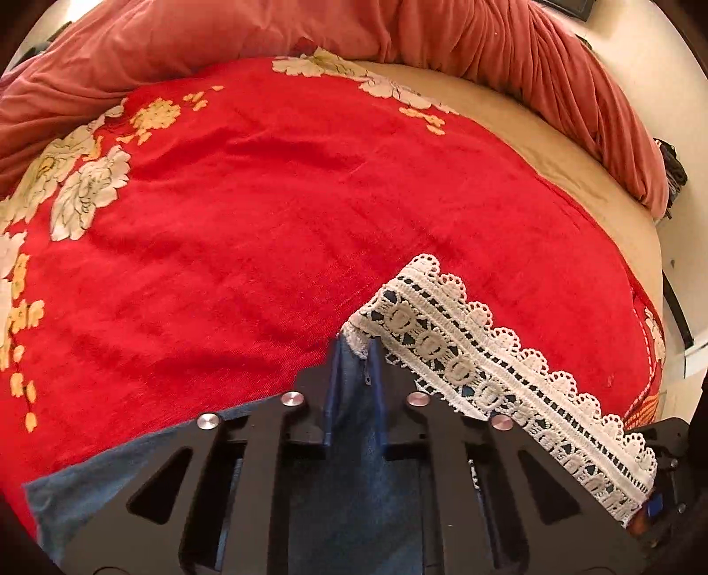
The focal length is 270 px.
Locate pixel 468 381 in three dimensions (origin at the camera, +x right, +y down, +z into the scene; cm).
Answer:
(5.1, 4.4, 10.8)

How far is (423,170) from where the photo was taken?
0.611 ft

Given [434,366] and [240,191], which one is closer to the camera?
[434,366]

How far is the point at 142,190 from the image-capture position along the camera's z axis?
0.502 ft

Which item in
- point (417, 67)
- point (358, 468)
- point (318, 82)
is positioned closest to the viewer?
point (358, 468)

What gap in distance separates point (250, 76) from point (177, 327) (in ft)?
1.05

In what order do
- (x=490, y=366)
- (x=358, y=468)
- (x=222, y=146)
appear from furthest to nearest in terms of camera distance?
(x=222, y=146) → (x=490, y=366) → (x=358, y=468)

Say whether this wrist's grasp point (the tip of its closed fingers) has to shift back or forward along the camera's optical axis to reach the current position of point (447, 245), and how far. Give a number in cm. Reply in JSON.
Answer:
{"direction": "forward", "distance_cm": 2.3}

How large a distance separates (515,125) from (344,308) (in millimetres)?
413

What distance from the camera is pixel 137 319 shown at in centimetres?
11.1

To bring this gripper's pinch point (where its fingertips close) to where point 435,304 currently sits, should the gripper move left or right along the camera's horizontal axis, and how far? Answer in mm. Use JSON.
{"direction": "right", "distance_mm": 36}

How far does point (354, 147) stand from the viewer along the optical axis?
0.19 m

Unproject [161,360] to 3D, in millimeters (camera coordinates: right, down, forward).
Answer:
(-92, 37, 103)

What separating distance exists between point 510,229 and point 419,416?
153 millimetres

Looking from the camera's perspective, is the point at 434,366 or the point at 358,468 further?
the point at 434,366

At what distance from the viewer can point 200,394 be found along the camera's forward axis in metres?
0.10

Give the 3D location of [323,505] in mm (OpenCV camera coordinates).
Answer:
(-11, 82, 75)

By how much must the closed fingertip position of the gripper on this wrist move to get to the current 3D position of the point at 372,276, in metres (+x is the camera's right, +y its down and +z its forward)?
(0.010, -0.038, 0.011)

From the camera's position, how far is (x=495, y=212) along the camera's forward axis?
173 millimetres

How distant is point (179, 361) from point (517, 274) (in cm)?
19.4

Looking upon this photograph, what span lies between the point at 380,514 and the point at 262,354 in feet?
0.28

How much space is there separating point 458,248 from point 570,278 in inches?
3.74

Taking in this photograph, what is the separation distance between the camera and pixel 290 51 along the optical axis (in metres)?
0.30

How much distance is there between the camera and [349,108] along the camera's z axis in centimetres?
22.6

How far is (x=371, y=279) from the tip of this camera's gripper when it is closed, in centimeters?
3.9

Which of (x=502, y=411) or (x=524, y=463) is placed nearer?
(x=524, y=463)

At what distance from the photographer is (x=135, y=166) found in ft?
0.53
